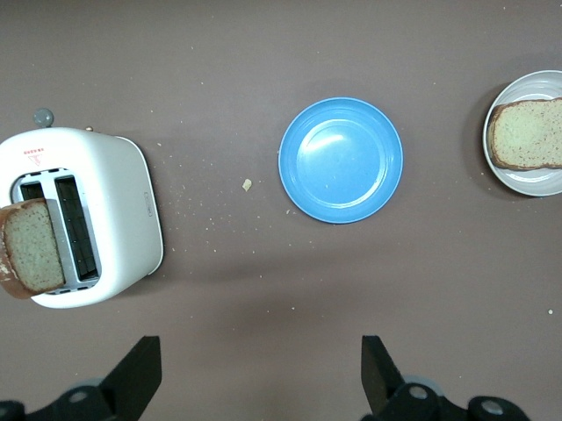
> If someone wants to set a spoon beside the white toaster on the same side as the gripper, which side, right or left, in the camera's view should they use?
right
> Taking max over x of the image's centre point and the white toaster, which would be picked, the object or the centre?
the centre
